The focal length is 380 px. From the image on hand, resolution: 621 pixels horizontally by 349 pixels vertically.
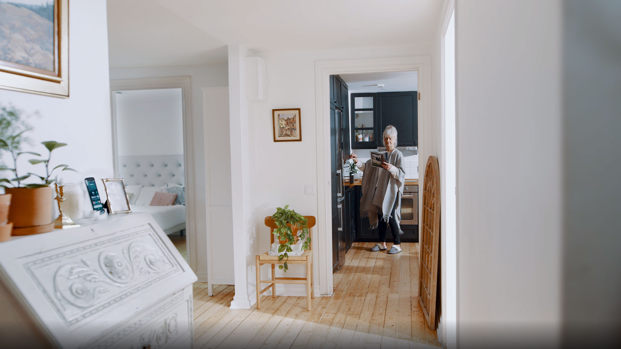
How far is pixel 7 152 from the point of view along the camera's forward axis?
1.29 meters

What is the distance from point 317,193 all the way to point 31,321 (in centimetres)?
275

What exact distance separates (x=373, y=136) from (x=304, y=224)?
3.12 m

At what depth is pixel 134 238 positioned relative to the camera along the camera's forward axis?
1.42m

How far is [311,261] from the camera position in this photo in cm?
341

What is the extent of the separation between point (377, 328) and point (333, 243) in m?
1.32

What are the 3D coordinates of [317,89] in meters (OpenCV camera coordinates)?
(0.06, -0.80, 3.57)

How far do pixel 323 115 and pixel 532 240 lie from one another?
296 centimetres

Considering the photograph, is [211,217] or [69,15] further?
[211,217]

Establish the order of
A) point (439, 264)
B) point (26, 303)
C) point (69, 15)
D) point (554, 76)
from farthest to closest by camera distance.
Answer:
1. point (439, 264)
2. point (69, 15)
3. point (26, 303)
4. point (554, 76)

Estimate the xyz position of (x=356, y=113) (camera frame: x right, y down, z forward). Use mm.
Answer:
(754, -999, 6125)

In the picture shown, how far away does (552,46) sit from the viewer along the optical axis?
1.94 ft

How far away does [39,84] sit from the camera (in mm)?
1397

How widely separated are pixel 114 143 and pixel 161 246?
281 centimetres

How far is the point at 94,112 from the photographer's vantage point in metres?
1.68

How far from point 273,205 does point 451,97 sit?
189 cm

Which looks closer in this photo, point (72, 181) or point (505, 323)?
point (505, 323)

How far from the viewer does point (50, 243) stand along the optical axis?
1.12 metres

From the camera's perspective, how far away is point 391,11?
2.58 m

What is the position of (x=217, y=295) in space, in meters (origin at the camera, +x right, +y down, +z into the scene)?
(-0.91, 1.19, 3.70)

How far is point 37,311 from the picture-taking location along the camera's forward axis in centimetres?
96

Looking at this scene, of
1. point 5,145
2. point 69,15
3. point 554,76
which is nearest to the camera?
point 554,76

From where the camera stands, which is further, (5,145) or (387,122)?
(387,122)
